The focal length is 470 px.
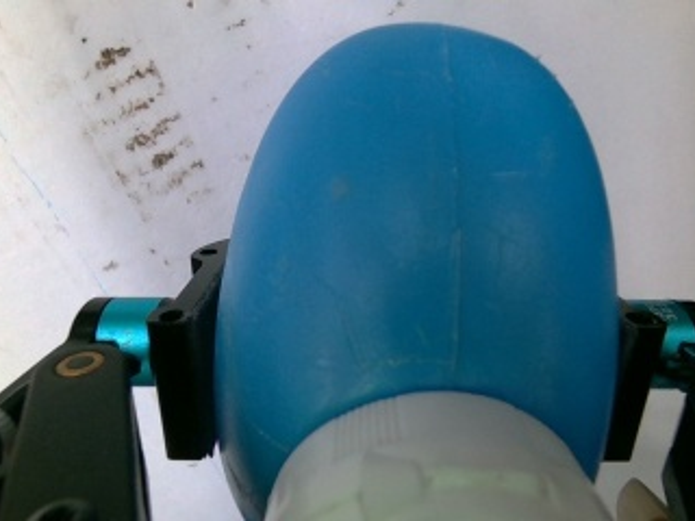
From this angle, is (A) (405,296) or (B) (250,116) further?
(B) (250,116)

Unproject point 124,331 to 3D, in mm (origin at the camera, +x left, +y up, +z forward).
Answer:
(40, -13, 84)

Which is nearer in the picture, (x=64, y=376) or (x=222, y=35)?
(x=64, y=376)

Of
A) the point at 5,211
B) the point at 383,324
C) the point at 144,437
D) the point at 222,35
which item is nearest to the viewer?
the point at 383,324

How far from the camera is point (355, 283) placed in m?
0.065

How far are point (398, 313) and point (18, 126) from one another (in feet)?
0.710

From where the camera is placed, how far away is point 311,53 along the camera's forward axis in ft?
0.641

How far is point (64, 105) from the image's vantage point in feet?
0.659

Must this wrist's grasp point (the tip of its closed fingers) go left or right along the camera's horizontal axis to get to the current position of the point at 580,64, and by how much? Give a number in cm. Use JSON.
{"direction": "right", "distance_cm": 9.0}

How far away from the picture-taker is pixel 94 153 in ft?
0.682

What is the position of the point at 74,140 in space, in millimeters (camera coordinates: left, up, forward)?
(121, 53, 206)

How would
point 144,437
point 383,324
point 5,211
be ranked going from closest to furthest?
point 383,324, point 5,211, point 144,437

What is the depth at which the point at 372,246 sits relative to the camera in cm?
6.5

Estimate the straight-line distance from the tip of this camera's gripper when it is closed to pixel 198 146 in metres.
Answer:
0.133

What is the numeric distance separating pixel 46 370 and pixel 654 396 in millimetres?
286

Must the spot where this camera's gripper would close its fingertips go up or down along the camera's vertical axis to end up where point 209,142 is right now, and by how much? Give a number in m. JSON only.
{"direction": "up", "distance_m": 0.060}

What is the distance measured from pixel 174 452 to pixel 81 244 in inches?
6.83

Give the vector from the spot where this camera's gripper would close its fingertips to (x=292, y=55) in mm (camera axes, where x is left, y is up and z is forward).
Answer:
(31, 93, 82)

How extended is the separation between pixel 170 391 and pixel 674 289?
24.6cm

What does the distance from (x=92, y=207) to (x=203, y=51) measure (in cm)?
8.8

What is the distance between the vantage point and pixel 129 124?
0.204m

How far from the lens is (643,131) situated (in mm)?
208

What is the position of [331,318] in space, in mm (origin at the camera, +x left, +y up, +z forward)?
(2, -8, 65)

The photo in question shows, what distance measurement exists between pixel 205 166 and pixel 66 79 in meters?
0.067

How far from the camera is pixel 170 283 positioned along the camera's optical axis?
23.0cm

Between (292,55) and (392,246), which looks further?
(292,55)

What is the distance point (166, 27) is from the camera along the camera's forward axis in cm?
19.1
